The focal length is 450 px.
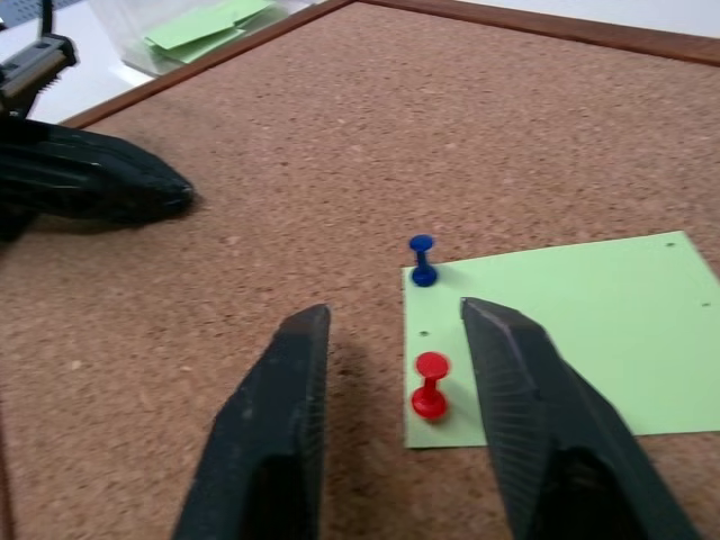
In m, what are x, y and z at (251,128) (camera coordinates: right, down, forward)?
(-0.047, -0.064, 0.199)

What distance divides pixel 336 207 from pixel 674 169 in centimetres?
10.3

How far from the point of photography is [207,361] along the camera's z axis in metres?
0.12

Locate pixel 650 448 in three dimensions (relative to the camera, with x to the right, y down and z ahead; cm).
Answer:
(5.6, 3.3, 8.3)

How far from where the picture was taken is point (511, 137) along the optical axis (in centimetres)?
15.8

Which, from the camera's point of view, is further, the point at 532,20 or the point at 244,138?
the point at 532,20

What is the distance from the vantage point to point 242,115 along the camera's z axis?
211 millimetres

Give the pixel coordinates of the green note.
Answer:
[563,336]

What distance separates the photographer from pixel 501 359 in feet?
0.24

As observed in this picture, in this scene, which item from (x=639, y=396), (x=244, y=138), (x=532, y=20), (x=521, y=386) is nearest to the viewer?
(x=521, y=386)

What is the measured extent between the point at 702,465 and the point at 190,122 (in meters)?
0.23

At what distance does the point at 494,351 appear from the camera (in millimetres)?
76

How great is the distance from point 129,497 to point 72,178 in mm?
113

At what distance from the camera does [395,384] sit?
0.10 meters

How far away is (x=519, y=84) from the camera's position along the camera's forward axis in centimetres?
18.2

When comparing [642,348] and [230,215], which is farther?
[230,215]

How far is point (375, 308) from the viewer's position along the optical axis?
0.12 m

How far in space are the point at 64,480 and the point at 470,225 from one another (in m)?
0.12
